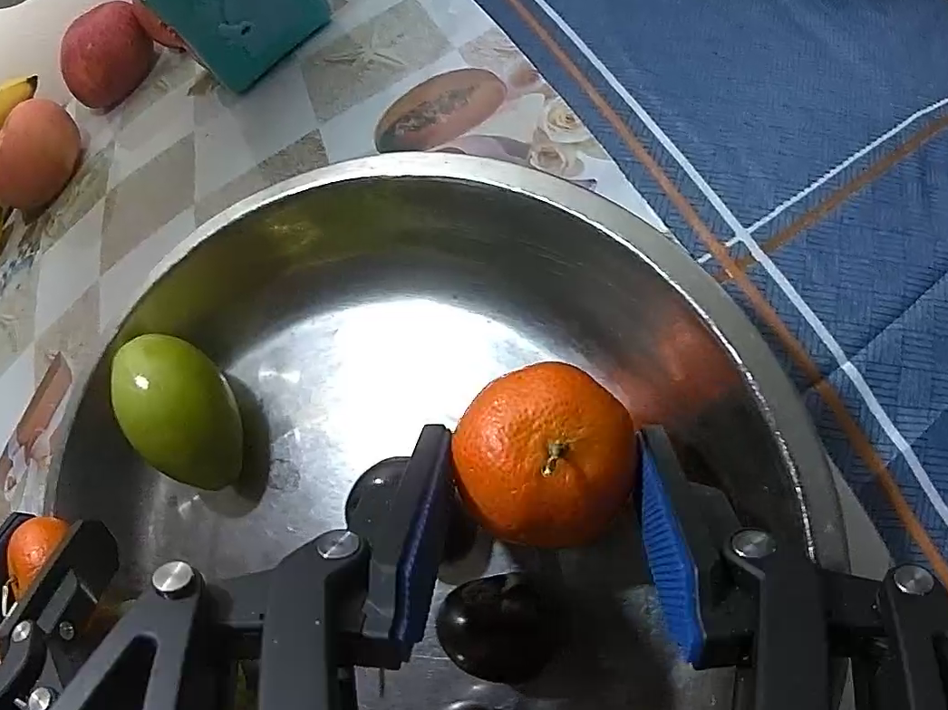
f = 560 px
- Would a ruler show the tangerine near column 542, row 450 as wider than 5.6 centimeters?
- no
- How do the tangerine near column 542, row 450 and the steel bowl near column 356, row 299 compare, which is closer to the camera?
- the tangerine
